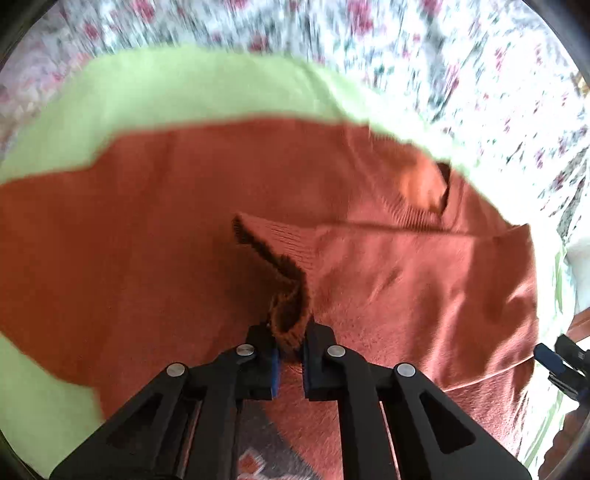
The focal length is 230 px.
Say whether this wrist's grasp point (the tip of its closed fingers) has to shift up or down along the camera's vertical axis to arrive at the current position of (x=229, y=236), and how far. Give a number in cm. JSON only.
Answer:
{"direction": "up", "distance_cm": 4.1}

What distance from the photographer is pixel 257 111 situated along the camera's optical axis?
180 millimetres

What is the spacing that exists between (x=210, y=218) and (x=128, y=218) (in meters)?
0.059

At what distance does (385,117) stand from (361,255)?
168mm

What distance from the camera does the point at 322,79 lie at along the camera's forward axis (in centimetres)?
20.7

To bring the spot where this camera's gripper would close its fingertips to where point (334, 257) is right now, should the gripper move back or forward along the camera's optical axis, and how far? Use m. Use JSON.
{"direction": "forward", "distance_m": 0.027}

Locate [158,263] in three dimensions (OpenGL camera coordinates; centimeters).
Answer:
(-8.1, -1.0, -12.4)

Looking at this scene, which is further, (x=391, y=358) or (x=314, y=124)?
(x=314, y=124)

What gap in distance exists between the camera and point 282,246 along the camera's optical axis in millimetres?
124

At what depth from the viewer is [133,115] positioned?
158 mm

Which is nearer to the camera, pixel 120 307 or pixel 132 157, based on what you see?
pixel 120 307

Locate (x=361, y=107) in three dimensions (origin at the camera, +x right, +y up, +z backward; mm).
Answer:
(78, 152, -206)

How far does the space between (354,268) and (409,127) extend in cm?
19.1

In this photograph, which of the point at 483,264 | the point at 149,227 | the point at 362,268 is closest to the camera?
the point at 149,227

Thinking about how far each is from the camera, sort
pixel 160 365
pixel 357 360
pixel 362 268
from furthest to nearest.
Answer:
pixel 362 268 > pixel 160 365 > pixel 357 360

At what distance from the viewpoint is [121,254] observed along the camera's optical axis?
0.387 feet

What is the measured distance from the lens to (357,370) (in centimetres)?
6.7

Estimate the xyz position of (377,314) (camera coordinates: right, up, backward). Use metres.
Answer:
(0.063, -0.048, -0.152)

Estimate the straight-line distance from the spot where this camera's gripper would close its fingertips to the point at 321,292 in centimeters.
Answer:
2.7

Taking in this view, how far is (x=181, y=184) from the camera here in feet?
0.470

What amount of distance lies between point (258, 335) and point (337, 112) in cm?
21.3

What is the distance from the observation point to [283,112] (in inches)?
7.29

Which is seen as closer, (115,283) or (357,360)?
(357,360)

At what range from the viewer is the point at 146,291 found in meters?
0.116

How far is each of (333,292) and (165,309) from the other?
0.107 meters

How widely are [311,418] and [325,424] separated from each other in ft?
0.038

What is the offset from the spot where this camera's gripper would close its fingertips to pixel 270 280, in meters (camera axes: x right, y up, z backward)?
(-0.011, 0.015, -0.006)
